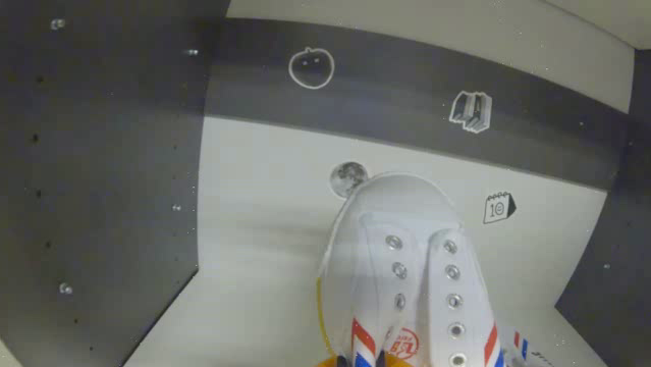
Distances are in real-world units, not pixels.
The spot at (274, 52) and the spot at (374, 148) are 14.3 cm apart.
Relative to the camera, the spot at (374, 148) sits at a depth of 30.7 cm.
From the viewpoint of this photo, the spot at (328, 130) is 30.5 cm away.
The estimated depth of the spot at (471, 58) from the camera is 27.1 cm.
